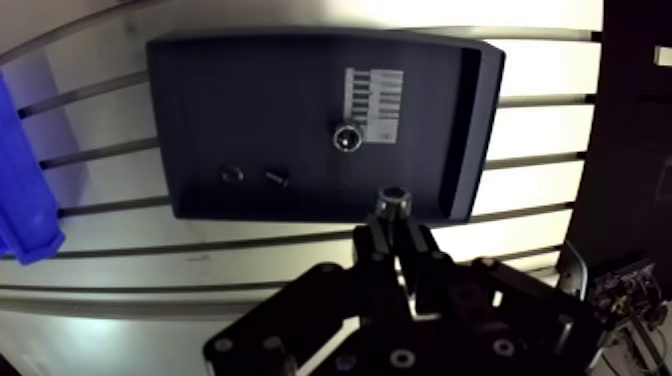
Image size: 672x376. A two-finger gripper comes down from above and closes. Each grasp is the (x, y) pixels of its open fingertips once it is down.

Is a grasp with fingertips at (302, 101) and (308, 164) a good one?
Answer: No

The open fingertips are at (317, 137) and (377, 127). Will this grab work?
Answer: Yes

